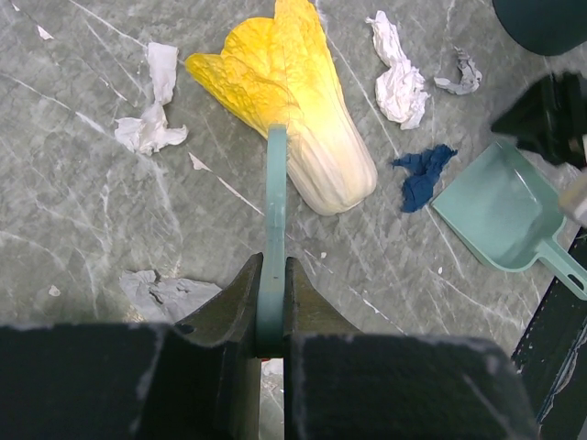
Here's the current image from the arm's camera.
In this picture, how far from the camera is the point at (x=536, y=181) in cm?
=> 46.3 cm
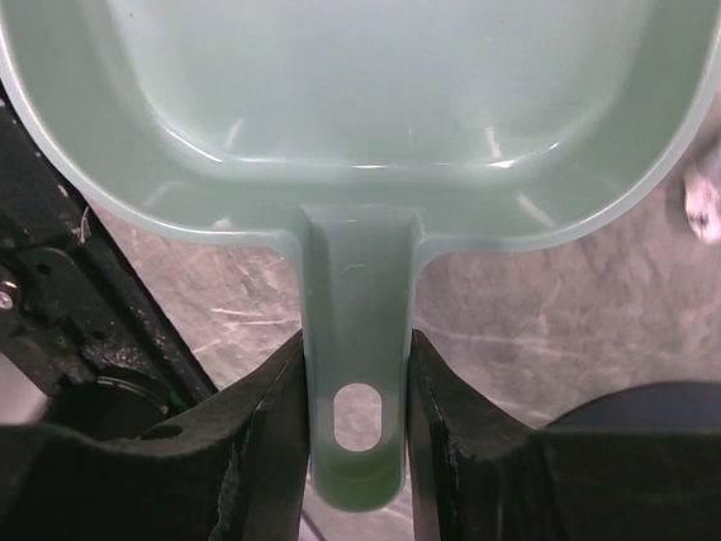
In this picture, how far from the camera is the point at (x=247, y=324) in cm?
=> 24.4 cm
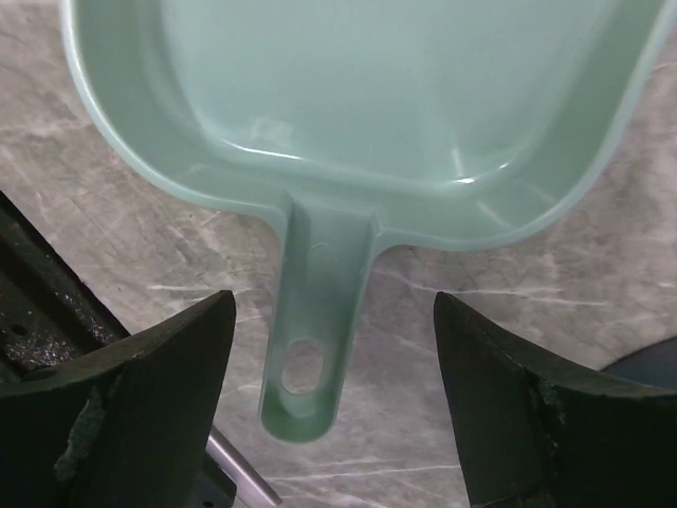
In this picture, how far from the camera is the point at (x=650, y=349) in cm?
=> 18.1 cm
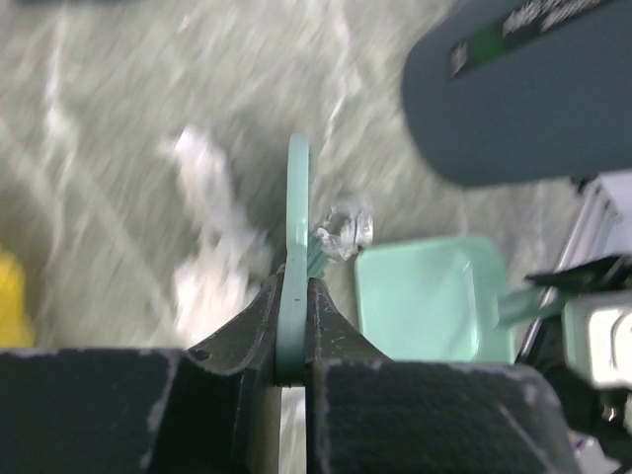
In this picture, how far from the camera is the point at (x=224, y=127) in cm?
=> 26.1 cm
